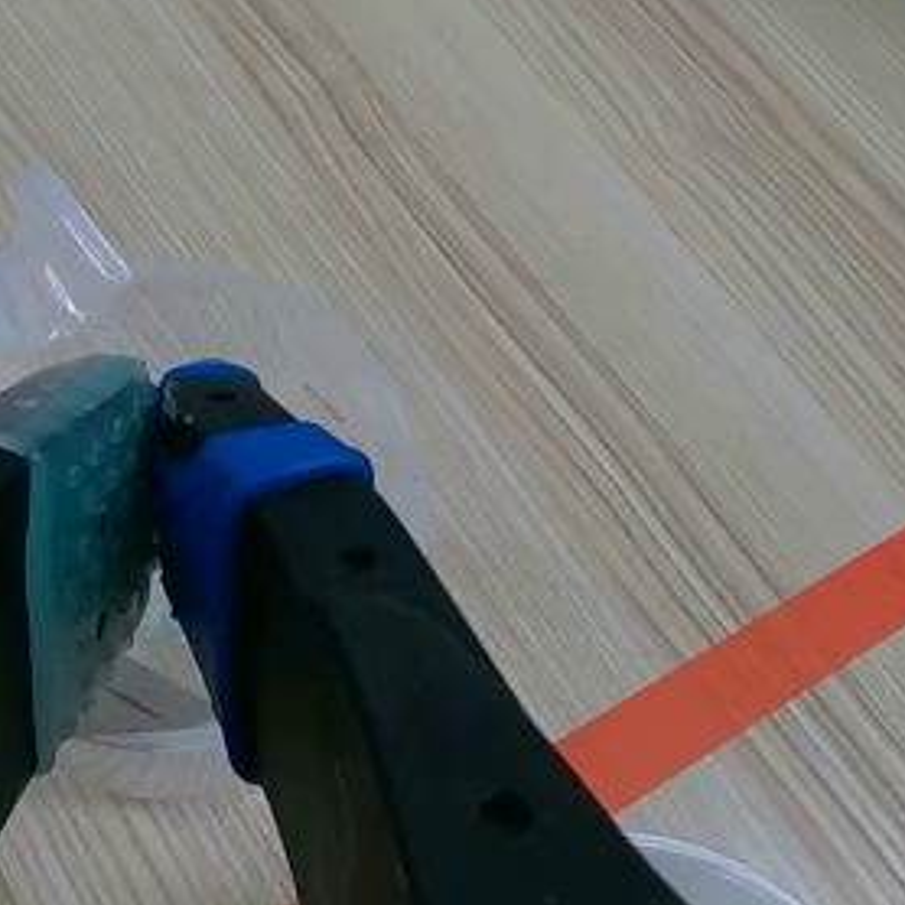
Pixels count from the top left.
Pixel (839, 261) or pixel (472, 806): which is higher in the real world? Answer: It's pixel (472, 806).
